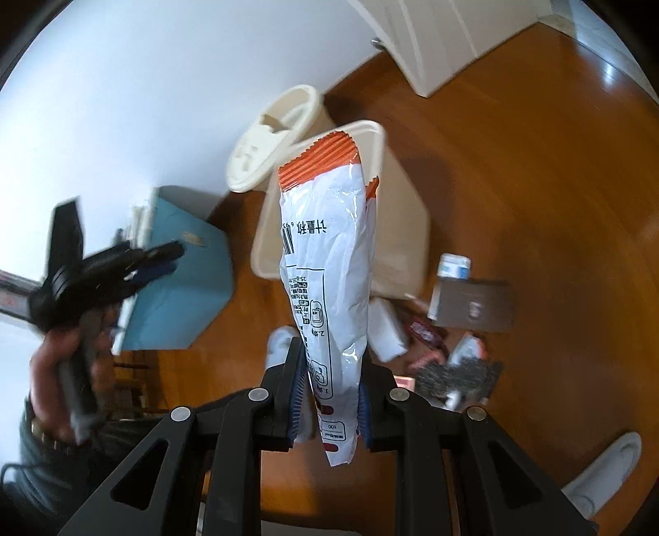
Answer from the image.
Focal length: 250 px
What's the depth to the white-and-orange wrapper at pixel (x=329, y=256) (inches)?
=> 3.2 in.
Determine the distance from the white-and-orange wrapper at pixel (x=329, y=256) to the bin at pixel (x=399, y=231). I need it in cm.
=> 33.2 cm.
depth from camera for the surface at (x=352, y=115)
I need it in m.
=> 0.729 m.
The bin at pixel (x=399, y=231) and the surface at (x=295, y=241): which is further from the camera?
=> The bin at pixel (x=399, y=231).
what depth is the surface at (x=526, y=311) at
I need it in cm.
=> 35.1 cm.
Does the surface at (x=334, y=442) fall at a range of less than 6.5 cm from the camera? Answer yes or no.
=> No.
